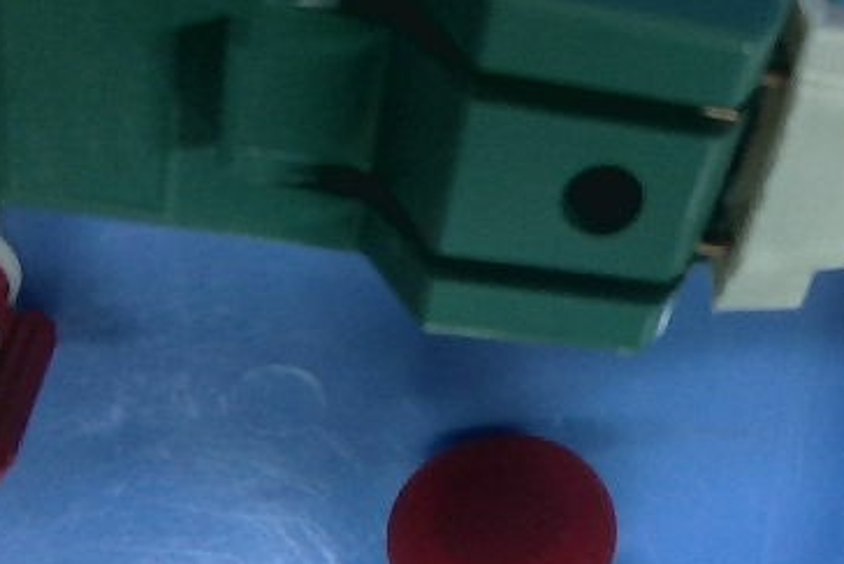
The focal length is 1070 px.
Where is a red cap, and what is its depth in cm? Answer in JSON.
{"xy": [506, 523], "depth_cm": 17.4}
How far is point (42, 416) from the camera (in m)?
0.178
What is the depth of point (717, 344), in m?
0.188
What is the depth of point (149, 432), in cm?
18.3
